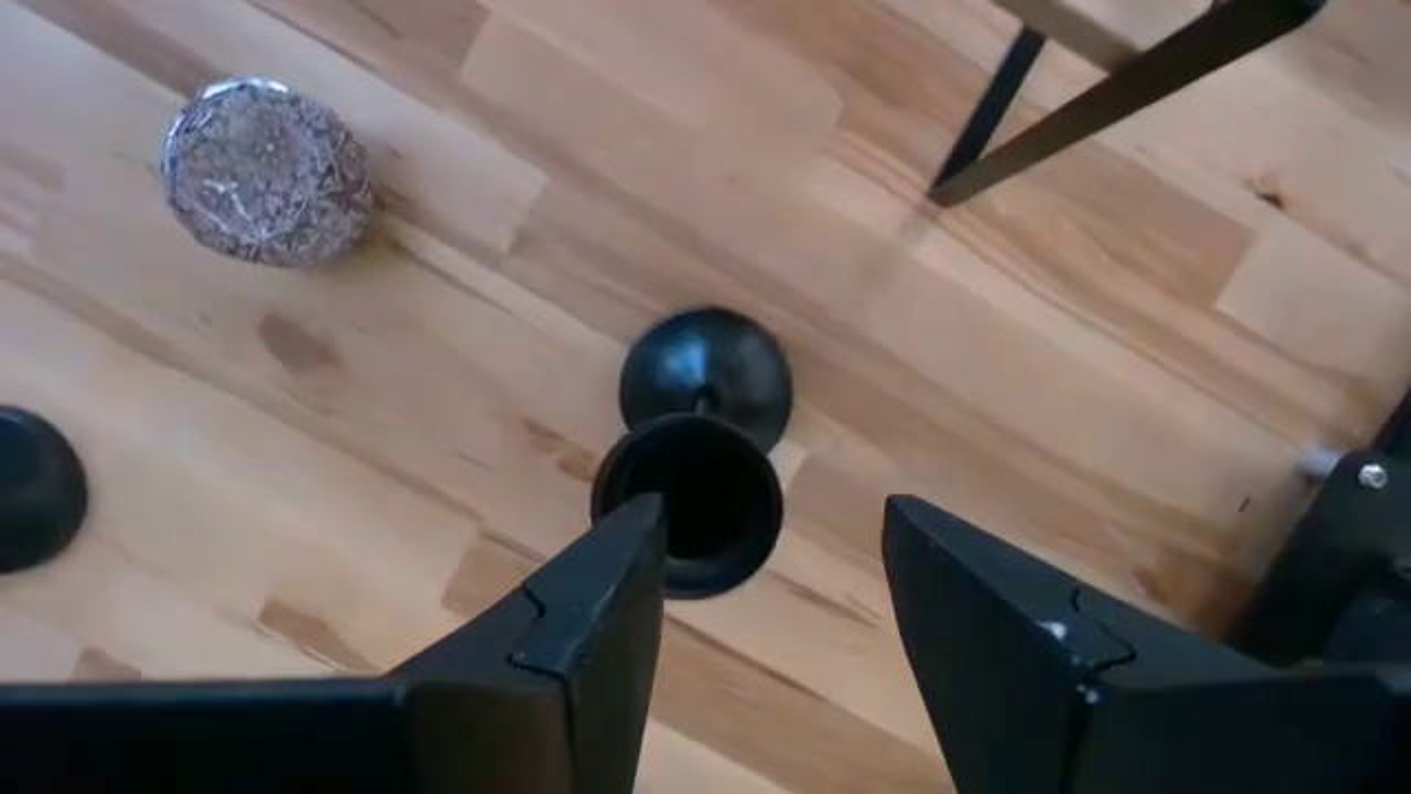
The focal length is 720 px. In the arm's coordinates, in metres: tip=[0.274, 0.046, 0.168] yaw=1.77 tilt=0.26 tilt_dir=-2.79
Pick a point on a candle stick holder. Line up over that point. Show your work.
Candle stick holder: at (708, 382)
Spot straight below the gripper: (764, 399)
Error right in the image: about -0.022 m
Error up in the image: about 0.007 m
Image right, in the arm's axes = (cos(yaw), sin(yaw)) = (cos(1.77), sin(1.77)) = (-0.198, 0.980)
Image up, in the arm's axes = (-sin(yaw), cos(yaw)) = (-0.980, -0.198)
Move = error right * image right + error up * image up = -0.022 * (-0.198, 0.980) + 0.007 * (-0.980, -0.198) = (-0.003, -0.023) m
New position = tip + move = (0.274, 0.046) + (-0.003, -0.023) = (0.271, 0.023) m
Distance to move = sqrt((-0.003)^2 + (-0.023)^2) = 0.023 m
Lined up to begin with (within 0.02 m)? 0.023 >= 0.02, so no
